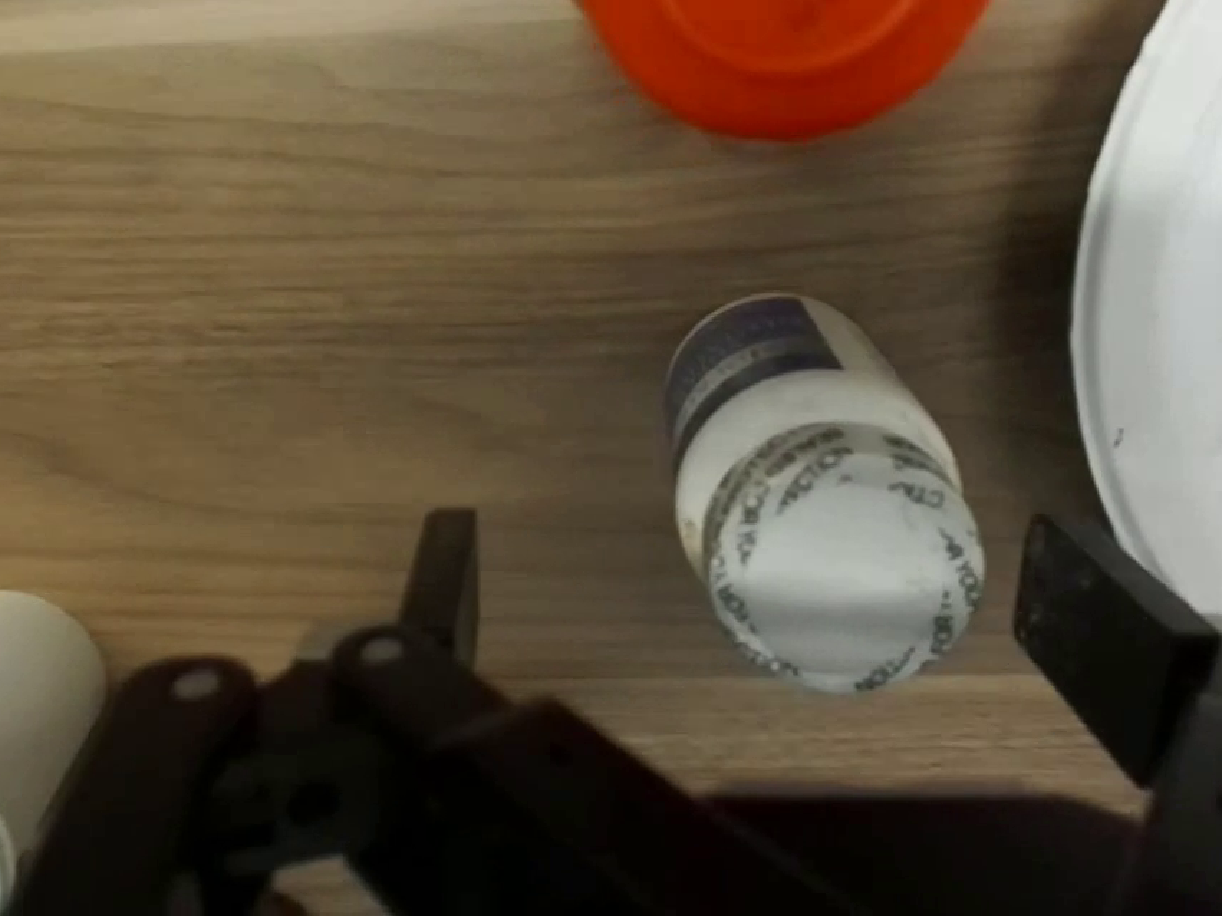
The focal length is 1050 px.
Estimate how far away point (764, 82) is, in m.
0.107
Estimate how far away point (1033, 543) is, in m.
0.158
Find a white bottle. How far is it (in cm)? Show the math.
Pixel: (827, 530)
Edges: (680, 536), (950, 447)
Apparent size = √((950 − 680)² + (536 − 447)²) = 284 px
Real size ≈ 4.4 cm
Distance from the camera = focal length × real size ÷ apparent size = 1050 × 4.4 ÷ 284 = 16.3 cm
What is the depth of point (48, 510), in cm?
25.1
